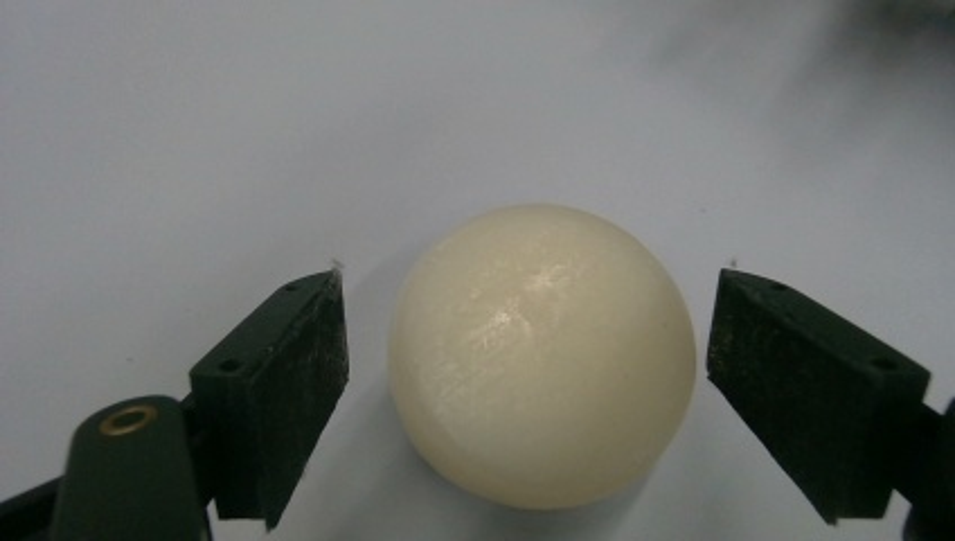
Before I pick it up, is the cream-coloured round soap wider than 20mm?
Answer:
Yes
